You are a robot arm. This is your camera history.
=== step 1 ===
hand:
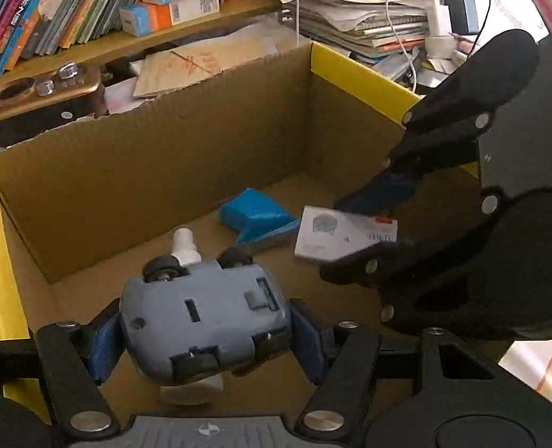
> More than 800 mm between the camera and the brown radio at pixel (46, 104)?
No
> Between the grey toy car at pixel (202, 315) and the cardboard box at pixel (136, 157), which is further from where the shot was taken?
The cardboard box
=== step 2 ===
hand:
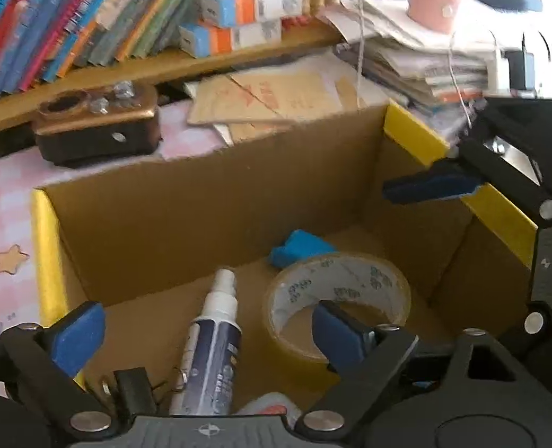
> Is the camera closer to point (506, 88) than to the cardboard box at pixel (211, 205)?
No
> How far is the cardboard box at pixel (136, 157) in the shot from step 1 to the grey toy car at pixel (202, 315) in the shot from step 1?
144 mm
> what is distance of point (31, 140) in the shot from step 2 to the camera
423 mm
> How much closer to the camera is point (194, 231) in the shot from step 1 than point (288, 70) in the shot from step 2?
245 mm
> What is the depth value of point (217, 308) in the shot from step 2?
235 mm
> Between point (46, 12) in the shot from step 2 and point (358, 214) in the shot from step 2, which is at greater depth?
Point (46, 12) in the shot from step 2
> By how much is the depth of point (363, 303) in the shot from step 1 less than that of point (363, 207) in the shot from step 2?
65 mm
